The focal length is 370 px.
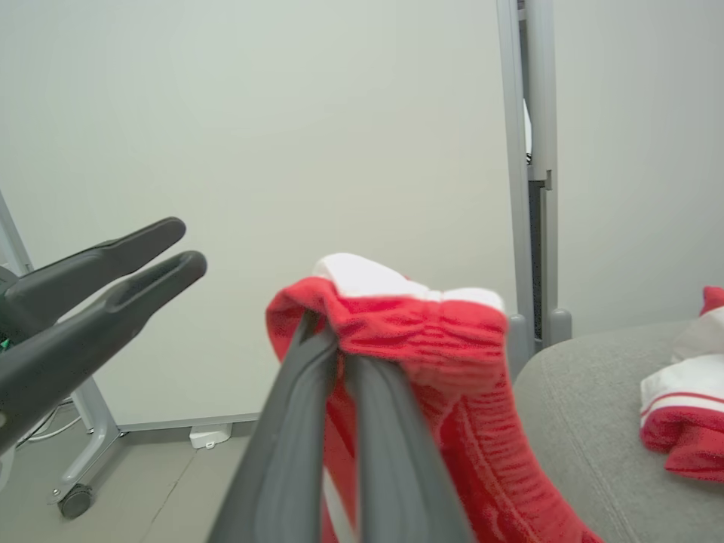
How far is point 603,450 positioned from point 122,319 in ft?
1.159

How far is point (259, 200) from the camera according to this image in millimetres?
666

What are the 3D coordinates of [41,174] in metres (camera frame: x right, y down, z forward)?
(-0.620, -0.188, 0.664)

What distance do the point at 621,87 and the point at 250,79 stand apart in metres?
0.588

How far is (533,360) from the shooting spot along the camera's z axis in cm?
46.5

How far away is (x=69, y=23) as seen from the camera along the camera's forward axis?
22.52 inches

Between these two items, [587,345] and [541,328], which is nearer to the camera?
[587,345]

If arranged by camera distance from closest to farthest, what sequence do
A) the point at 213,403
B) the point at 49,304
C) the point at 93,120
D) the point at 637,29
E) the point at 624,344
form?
the point at 49,304, the point at 624,344, the point at 637,29, the point at 93,120, the point at 213,403

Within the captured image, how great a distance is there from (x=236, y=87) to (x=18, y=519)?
1017 millimetres

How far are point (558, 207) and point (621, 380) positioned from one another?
1.225ft

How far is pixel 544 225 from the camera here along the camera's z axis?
660 mm

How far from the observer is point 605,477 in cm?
28.2

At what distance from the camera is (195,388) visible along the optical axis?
0.817 m

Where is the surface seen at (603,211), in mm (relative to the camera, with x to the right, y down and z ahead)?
(414, -103, 644)

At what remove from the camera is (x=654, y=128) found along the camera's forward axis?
0.588 meters

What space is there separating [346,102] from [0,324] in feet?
1.905

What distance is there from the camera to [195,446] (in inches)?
34.34

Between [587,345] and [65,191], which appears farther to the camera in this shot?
[65,191]

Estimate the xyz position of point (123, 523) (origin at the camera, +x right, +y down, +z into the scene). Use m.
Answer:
(-0.476, 0.505, 0.694)

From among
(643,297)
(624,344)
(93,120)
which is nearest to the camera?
(624,344)

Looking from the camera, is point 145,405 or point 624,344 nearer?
point 624,344

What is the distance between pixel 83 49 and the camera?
0.586 m

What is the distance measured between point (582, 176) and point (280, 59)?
0.535 m
